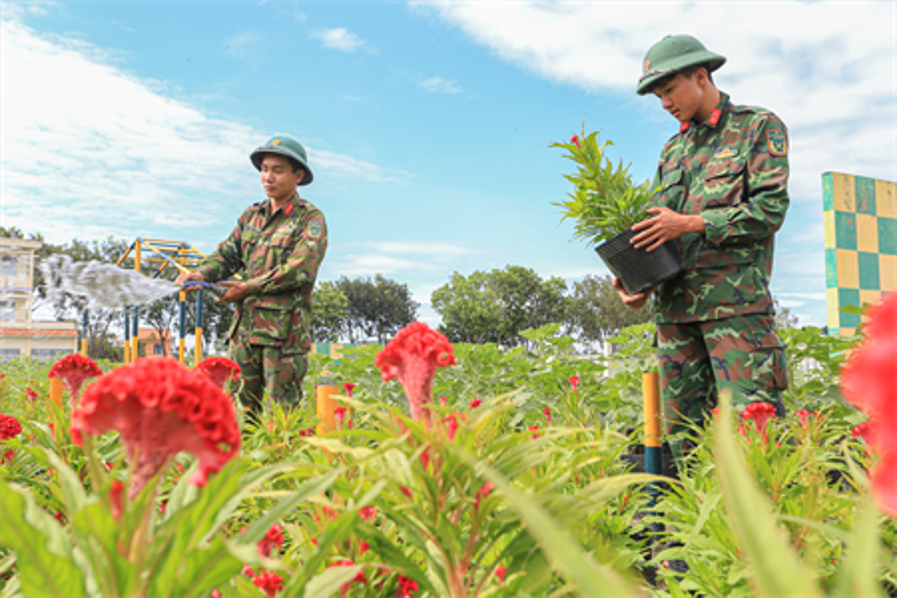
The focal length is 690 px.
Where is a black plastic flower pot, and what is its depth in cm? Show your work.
Location: (638, 262)
Edges: (595, 250), (680, 270)
Apparent size = √((680 − 595)² + (270 − 250)²) = 87 px
True size ≈ 27.9 cm
Depth = focal length × true size ÷ apparent size = 690 × 27.9 ÷ 87 = 221.3 cm
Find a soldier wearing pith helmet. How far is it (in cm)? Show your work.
Location: (714, 240)
Edges: (678, 451), (698, 40)
Apparent size = √((698 − 678)² + (451 − 40)²) = 411 px
True size ≈ 135.1 cm
Depth = focal length × true size ÷ apparent size = 690 × 135.1 ÷ 411 = 226.8 cm
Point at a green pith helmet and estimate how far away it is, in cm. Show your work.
Location: (674, 60)
Edges: (642, 70), (724, 56)
Apparent size = √((724 − 642)² + (70 − 56)²) = 83 px
True size ≈ 27.1 cm
Depth = focal length × true size ÷ apparent size = 690 × 27.1 ÷ 83 = 225.3 cm
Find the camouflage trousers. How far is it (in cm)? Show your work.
Location: (718, 367)
Edges: (660, 387), (784, 345)
Apparent size = √((784 − 660)² + (387 − 345)²) = 131 px
True size ≈ 42.2 cm
Depth = focal length × true size ÷ apparent size = 690 × 42.2 ÷ 131 = 222.3 cm
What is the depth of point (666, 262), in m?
2.200
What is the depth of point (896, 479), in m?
0.628
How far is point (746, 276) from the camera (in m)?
2.235
